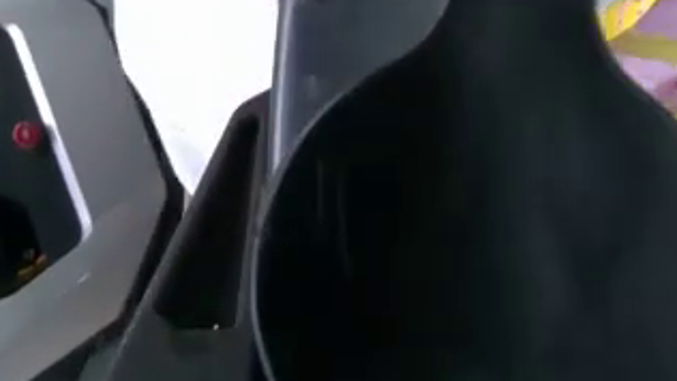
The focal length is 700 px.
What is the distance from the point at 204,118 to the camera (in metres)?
0.210

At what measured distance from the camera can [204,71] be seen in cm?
20.1

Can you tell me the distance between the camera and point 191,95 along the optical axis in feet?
0.689

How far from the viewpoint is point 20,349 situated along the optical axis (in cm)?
79.6

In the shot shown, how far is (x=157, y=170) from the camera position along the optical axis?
82.4 cm
